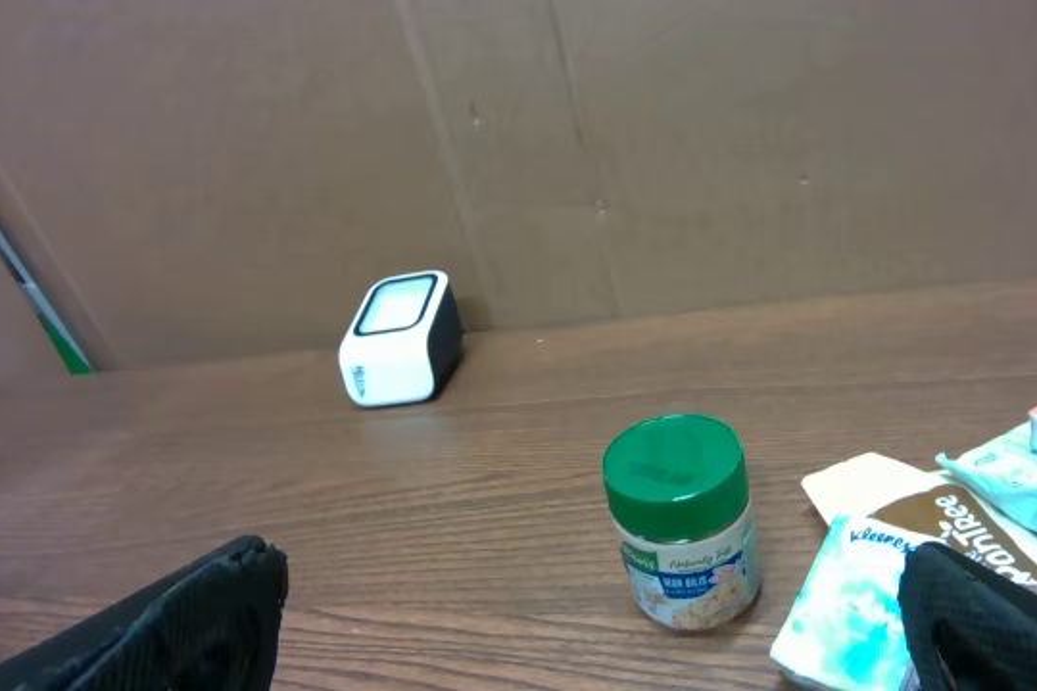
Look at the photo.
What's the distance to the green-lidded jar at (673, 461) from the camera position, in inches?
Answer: The green-lidded jar at (673, 461) is at a depth of 11 in.
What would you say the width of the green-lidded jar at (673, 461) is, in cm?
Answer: Side to side, the width of the green-lidded jar at (673, 461) is about 6 cm.
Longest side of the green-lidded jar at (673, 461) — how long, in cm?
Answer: In real life, the green-lidded jar at (673, 461) is about 10 cm long.
